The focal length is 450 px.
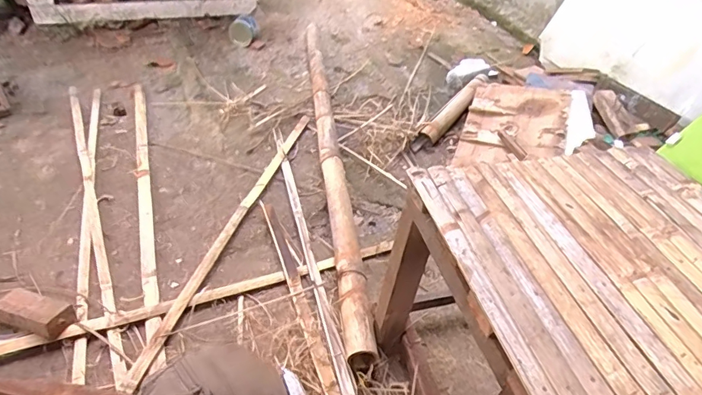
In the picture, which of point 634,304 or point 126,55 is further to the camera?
point 126,55

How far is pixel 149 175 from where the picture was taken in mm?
1289

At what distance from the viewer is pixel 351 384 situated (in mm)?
865

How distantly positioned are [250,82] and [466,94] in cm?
82.7

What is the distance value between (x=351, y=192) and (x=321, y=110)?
0.342 m

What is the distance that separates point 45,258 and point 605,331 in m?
1.143

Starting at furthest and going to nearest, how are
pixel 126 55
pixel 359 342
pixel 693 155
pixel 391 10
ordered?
pixel 391 10 > pixel 126 55 > pixel 693 155 > pixel 359 342

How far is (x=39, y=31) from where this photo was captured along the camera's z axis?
1.971 metres

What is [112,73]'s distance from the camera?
181.3 centimetres

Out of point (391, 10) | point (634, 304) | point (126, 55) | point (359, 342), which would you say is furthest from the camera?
point (391, 10)

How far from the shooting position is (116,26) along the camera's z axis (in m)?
2.053

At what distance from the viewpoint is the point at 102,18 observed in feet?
6.716

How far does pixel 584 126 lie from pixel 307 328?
1.169m

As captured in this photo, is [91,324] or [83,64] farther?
[83,64]

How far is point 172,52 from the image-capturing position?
2.052 meters

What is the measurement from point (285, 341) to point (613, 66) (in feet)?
5.649

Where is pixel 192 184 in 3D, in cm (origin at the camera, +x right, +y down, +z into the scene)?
(-46.2, -3.8, 130.2)

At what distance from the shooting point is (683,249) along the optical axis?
2.076 feet

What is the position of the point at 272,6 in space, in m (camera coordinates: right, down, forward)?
(-0.446, -1.081, 2.555)

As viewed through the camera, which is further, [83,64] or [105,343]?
[83,64]

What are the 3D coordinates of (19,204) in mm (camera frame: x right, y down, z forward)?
(-917, 18, 1220)

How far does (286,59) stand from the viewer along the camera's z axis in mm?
1963

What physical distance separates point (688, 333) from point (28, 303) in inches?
44.58
